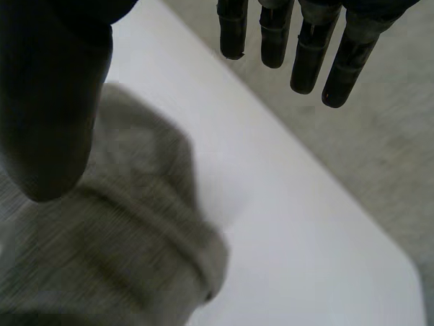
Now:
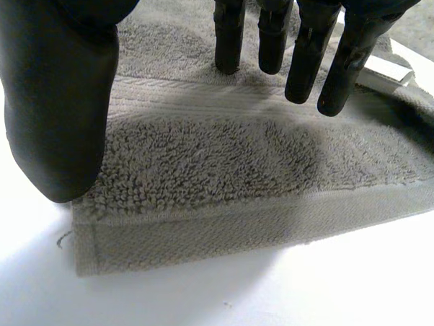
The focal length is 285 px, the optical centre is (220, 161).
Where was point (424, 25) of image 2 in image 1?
[297, 112]
